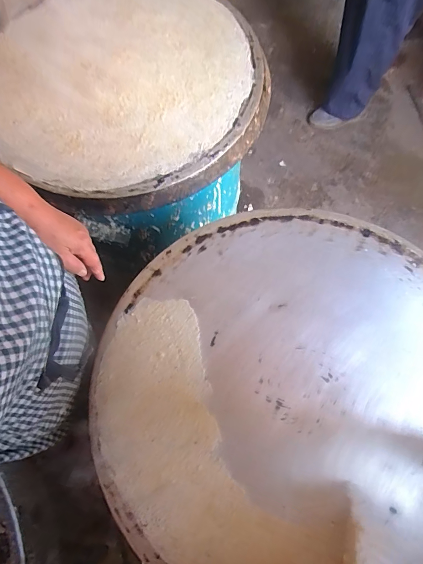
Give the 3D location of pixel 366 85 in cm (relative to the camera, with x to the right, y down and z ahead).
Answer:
(62.5, -77.0, 148.0)

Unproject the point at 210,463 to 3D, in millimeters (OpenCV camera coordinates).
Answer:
(-2, 258, 439)

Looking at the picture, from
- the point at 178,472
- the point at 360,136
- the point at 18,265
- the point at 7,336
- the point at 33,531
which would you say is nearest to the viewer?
the point at 7,336

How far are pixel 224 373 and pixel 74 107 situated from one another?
0.627 m

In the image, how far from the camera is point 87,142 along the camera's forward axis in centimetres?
71.5

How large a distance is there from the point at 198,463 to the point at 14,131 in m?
0.759

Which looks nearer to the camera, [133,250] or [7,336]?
[7,336]

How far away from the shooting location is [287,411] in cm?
46.7

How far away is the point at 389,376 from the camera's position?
49.1cm

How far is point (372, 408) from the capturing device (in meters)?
0.470

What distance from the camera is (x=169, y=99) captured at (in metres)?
0.757

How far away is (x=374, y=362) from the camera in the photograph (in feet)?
1.640

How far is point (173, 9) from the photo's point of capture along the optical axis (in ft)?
2.781

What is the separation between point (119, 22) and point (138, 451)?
0.924m

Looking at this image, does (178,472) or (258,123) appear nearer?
(178,472)

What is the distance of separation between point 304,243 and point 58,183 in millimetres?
486

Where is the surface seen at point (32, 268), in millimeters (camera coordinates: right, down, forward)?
(-167, -9, 314)

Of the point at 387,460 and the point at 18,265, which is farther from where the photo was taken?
the point at 387,460

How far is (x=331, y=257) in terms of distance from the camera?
1.906 feet

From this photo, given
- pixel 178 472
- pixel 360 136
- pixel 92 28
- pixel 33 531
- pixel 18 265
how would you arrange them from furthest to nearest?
pixel 360 136 > pixel 92 28 > pixel 33 531 > pixel 178 472 > pixel 18 265

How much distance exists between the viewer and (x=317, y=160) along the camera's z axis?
160.5 cm

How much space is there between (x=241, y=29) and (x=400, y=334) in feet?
2.482

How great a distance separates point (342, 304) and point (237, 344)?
182mm
